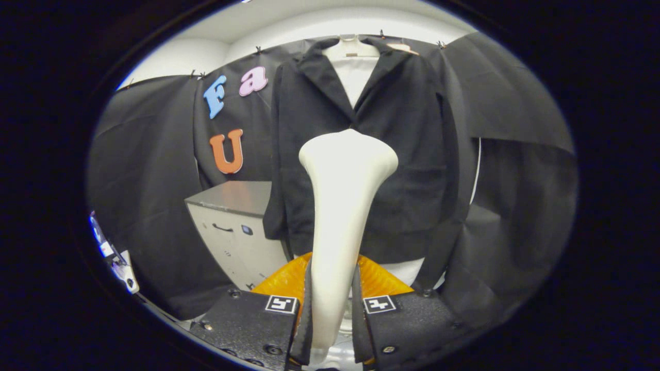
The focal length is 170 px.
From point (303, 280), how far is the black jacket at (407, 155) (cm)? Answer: About 29.0 cm
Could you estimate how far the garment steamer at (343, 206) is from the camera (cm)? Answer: About 12.0 cm
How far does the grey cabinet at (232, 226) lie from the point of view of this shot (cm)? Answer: About 46.7 cm
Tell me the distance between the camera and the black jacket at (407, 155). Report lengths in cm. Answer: About 29.0 cm
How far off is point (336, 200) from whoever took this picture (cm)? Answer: About 12.2 cm
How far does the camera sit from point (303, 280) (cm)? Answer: About 9.3 cm
